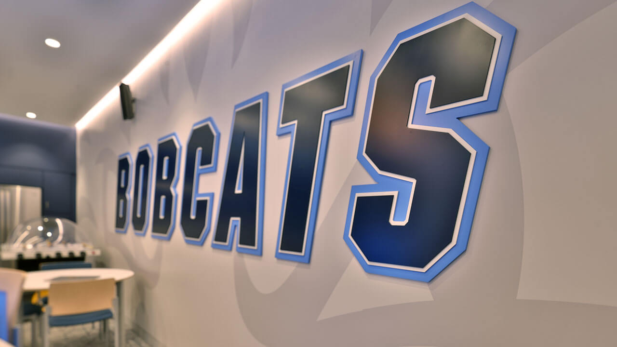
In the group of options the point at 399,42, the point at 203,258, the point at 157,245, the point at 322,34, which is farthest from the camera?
the point at 157,245

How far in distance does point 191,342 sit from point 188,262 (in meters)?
0.66

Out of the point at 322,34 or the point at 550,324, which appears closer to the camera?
the point at 550,324

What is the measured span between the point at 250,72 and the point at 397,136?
1.40 m

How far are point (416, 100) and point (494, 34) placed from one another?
0.36 meters

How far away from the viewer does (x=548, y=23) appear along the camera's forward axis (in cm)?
106

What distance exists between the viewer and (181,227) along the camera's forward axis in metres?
2.99

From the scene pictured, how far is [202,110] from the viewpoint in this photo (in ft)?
9.48

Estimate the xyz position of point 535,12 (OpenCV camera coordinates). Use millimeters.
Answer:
(783, -554, 1086)

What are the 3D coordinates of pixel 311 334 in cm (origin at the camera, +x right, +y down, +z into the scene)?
(1, 88, 172)

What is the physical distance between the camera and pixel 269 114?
2.18 metres

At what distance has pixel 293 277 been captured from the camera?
185 centimetres

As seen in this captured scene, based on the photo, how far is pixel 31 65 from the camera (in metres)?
4.00

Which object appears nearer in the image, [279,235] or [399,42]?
[399,42]

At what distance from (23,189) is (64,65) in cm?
353

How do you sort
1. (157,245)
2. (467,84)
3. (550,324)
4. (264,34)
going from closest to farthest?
(550,324)
(467,84)
(264,34)
(157,245)

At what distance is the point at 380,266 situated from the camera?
1.42m

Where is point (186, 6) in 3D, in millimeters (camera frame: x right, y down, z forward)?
(-1129, -1539, 2912)

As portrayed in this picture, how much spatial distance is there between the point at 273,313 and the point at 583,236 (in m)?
1.61

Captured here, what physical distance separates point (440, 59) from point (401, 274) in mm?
922

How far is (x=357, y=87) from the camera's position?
163 centimetres

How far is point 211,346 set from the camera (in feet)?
8.09

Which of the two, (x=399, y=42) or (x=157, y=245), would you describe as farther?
(x=157, y=245)
